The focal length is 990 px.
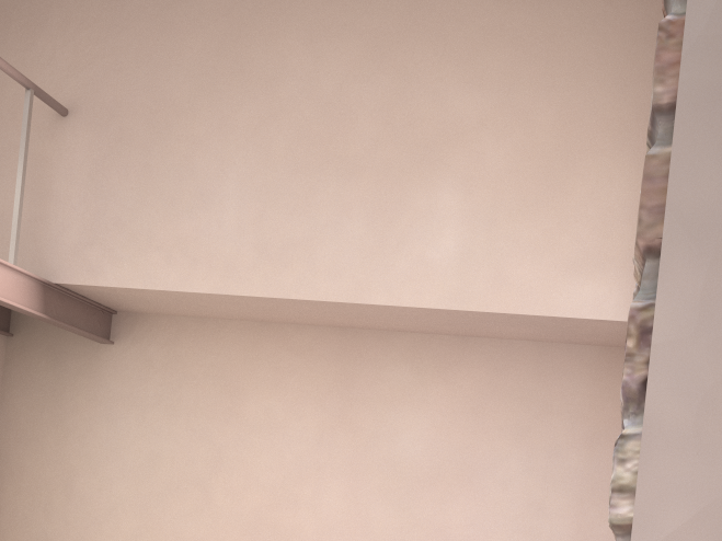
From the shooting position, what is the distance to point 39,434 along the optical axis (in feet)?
21.2

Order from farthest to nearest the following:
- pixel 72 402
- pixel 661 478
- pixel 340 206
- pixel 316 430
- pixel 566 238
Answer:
pixel 72 402 → pixel 316 430 → pixel 340 206 → pixel 566 238 → pixel 661 478

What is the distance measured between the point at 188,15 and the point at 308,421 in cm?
229

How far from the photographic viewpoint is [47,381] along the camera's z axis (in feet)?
21.5

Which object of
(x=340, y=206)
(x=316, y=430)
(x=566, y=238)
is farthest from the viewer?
(x=316, y=430)

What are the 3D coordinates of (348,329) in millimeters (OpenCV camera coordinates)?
(-75, 349, 6119)

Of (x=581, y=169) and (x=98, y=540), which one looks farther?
(x=98, y=540)

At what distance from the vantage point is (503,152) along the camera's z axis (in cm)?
542

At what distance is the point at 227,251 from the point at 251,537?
169 centimetres

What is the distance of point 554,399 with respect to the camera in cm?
568

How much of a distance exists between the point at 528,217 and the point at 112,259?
90.7 inches

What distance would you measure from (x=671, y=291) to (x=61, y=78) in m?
6.05

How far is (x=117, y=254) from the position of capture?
19.2 feet

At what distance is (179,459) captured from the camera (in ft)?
20.3

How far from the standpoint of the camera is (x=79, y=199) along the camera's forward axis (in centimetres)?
599

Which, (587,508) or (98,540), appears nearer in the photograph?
(587,508)

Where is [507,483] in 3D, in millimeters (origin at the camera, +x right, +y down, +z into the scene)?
(837, 1197, 5622)

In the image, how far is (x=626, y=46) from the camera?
17.7 ft

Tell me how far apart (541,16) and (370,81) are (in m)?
0.94

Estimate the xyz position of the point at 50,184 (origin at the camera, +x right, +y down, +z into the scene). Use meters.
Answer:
(-1.71, -0.43, 6.06)

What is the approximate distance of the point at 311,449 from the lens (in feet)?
19.6

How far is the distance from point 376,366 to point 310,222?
96 centimetres
